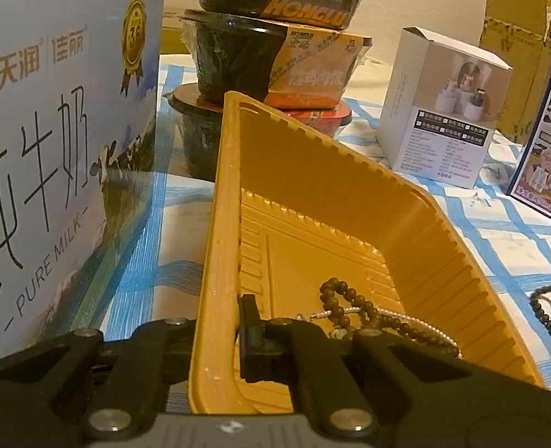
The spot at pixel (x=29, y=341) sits 0.14 m from the camera.
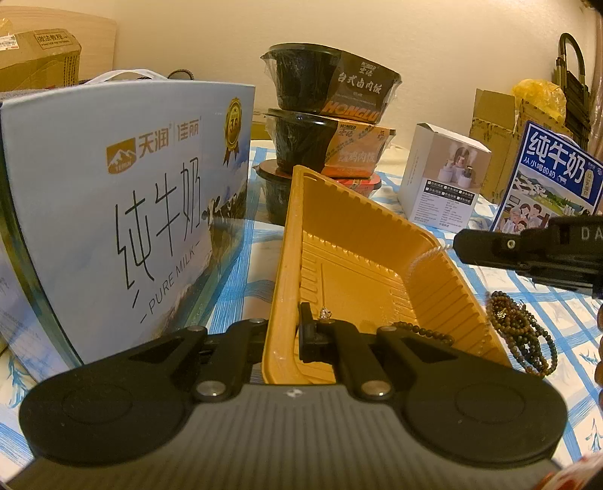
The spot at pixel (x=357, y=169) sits 0.40 m from the camera.
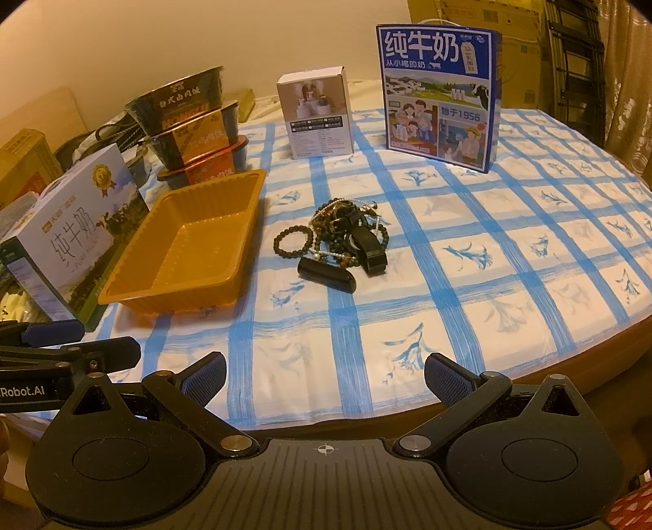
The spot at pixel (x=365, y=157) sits 0.59 m from the camera.
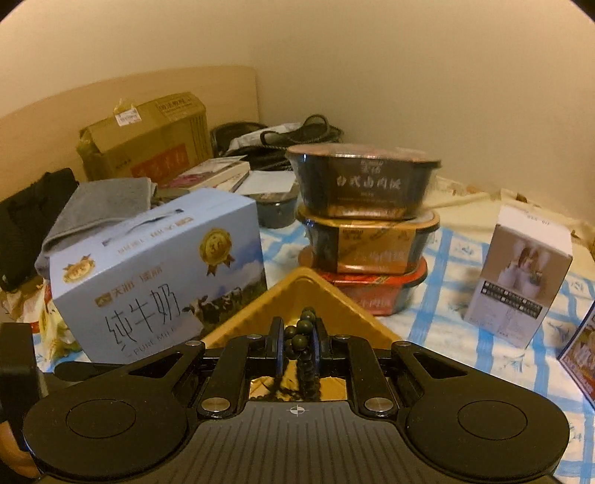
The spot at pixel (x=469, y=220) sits 0.71 m from the camera.
